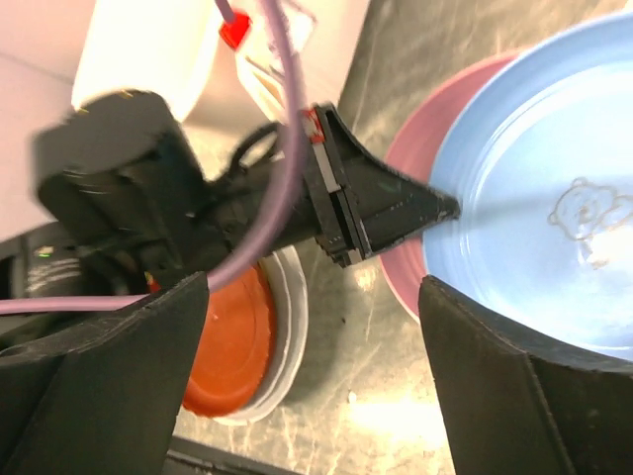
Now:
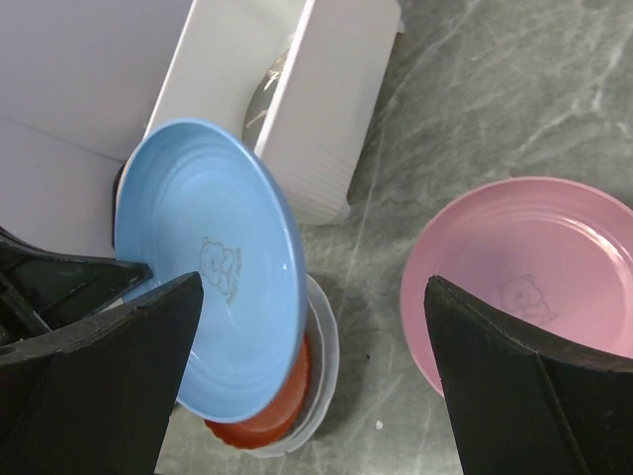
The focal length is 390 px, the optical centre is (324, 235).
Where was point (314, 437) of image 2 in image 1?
[282, 403]
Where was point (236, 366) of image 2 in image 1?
hidden
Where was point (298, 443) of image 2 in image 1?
[262, 413]
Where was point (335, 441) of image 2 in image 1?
[305, 410]
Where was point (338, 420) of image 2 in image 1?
[309, 387]
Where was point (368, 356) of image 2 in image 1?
[343, 320]
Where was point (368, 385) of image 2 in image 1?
[342, 352]
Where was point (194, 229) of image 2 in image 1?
hidden
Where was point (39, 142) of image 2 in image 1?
out of view
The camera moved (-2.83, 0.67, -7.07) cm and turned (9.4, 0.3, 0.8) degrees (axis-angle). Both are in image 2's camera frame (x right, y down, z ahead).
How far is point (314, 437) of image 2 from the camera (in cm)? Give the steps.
Same point in image 1: (282, 403)
Lens distortion: small
With the camera's turn undone = (282, 403) rotated by (-9.4, -0.3, -0.8) degrees = (279, 486)
Shift in y = 486 - 437 = 49 px
Pixels from centre = 486 - 235 = 251 px
Depth = (focal length * move down - pixels from centre * move ahead) / shift = (390 * 0.67 - 251 * (-7.07)) / 49 = (261.3 - (-1774.57)) / 49 = 2035.87 / 49 = 41.5 cm
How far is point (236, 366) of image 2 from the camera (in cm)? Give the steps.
Same point in image 1: hidden, so can't triangulate
Depth ~ 26.1 cm
